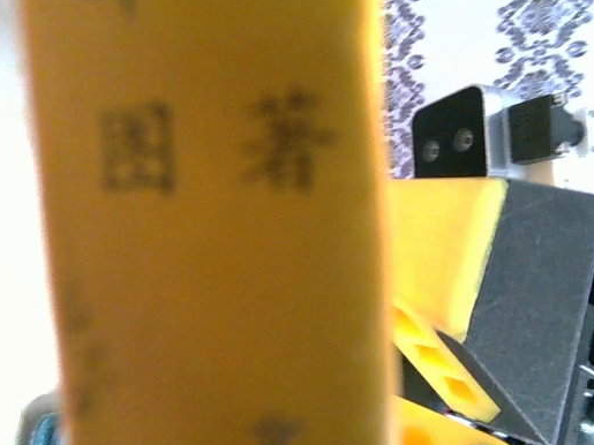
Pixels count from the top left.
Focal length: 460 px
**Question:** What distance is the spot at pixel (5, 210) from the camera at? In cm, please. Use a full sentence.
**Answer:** As far as I can tell, the spot at pixel (5, 210) is 15.9 cm from the camera.

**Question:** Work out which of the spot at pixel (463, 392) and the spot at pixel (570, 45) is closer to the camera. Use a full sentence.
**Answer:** Of the two, the spot at pixel (463, 392) and the spot at pixel (570, 45), the one nearest the camera is the spot at pixel (463, 392).

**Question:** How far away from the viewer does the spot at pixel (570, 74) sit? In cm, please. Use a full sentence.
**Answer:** The camera is separated from the spot at pixel (570, 74) by 39.0 cm.

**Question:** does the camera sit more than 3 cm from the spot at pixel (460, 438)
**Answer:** yes

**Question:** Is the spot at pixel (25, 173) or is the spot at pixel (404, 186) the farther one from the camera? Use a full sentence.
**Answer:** Given the spot at pixel (25, 173) and the spot at pixel (404, 186), the farther one from the lens is the spot at pixel (25, 173).

